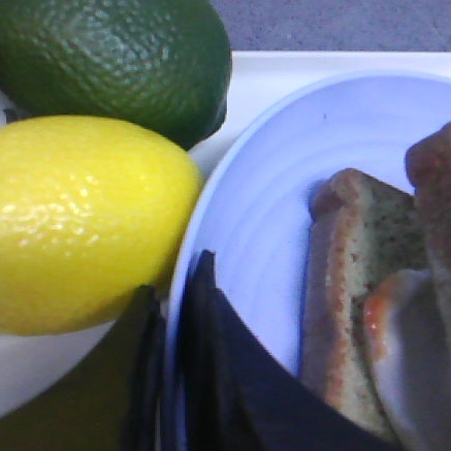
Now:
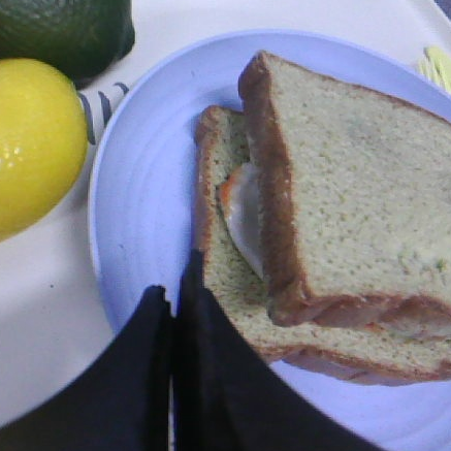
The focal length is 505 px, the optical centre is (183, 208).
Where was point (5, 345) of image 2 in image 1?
out of view
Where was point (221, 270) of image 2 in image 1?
hidden
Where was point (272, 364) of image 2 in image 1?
out of view
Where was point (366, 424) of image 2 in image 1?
out of view
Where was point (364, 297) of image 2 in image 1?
out of view
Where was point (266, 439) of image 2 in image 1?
on the gripper
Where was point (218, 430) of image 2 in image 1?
on the gripper
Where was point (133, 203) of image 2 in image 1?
hidden
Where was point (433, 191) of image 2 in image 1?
out of view
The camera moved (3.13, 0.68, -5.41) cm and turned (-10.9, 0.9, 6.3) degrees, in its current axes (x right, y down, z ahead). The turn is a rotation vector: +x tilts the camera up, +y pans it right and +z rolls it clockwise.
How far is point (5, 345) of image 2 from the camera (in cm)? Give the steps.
In image 1: out of view, so can't triangulate
Depth by eye ≈ 18.8 cm
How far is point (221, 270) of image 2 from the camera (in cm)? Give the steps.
In image 1: hidden, so can't triangulate
Depth by eye ≈ 19.4 cm
